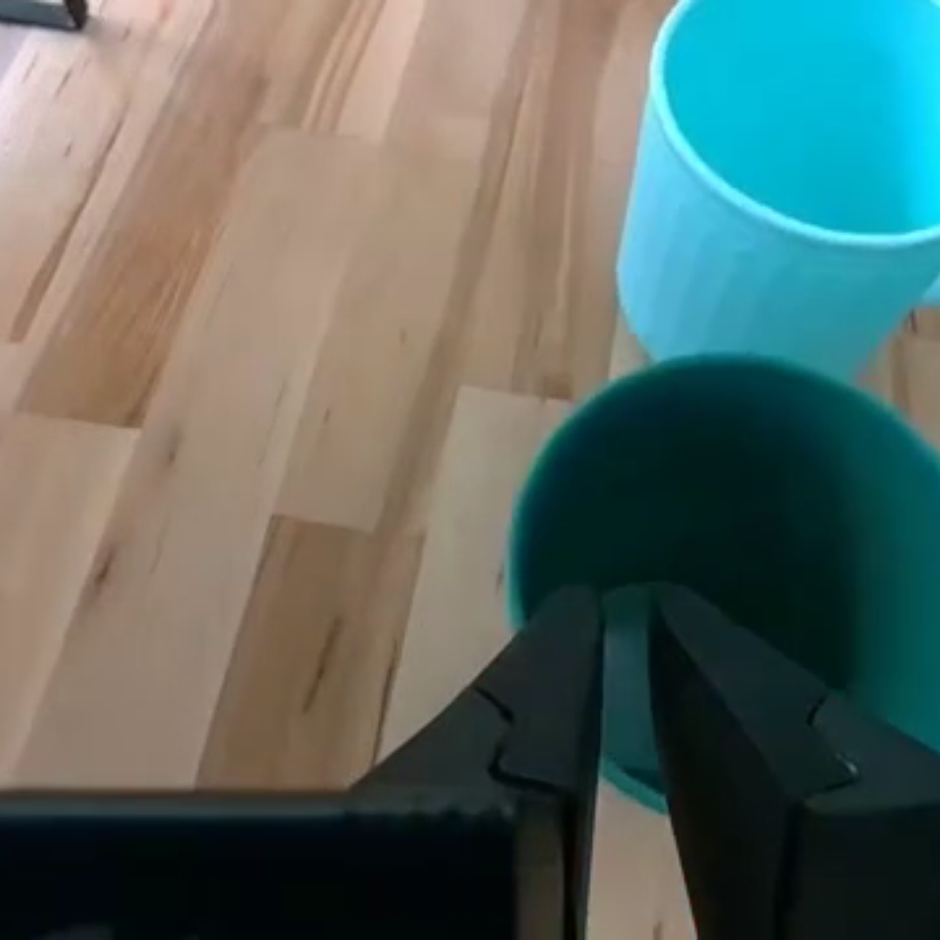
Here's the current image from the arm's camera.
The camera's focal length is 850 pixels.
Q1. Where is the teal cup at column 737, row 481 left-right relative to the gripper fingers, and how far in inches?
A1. Right 0.9 inches.

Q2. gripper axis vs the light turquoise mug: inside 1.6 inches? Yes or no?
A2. No.

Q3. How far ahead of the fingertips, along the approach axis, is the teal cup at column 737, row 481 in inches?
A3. 2.0 inches.

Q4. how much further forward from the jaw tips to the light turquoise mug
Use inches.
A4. 5.7 inches.

